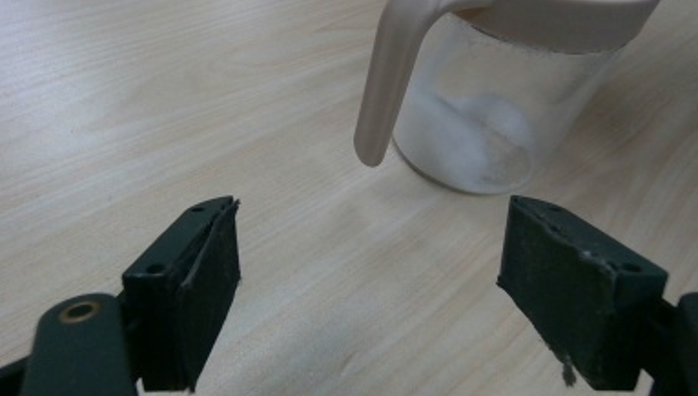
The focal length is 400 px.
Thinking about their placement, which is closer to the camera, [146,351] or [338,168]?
[146,351]

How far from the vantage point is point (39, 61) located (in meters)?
0.218

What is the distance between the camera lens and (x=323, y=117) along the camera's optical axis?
21.4 centimetres

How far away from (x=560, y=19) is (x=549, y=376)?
4.65 inches

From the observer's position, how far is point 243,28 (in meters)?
0.265

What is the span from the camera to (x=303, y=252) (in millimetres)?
160

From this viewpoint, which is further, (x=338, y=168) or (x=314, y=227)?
(x=338, y=168)

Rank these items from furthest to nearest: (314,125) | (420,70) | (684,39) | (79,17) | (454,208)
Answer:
(684,39)
(79,17)
(314,125)
(454,208)
(420,70)

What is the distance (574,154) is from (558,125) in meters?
0.064

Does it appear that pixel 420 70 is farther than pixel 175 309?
Yes

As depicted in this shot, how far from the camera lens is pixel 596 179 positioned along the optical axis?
0.206 meters

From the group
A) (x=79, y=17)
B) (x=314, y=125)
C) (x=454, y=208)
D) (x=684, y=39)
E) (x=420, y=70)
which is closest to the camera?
(x=420, y=70)

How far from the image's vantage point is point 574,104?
0.518 ft

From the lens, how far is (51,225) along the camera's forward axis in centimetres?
15.4

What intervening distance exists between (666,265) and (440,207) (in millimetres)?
101

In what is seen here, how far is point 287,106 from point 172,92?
0.064 m

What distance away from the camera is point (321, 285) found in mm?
152

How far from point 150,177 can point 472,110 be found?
0.465 feet

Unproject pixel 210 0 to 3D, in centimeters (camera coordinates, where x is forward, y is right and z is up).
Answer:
(28.4, -10.2, 14.5)

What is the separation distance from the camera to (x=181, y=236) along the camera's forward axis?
0.246 ft

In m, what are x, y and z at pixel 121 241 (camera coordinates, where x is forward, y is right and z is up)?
(0.153, -0.090, -0.017)

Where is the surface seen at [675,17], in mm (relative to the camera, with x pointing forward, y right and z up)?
(356, 291, 161)

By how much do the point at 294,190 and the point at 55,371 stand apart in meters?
0.132
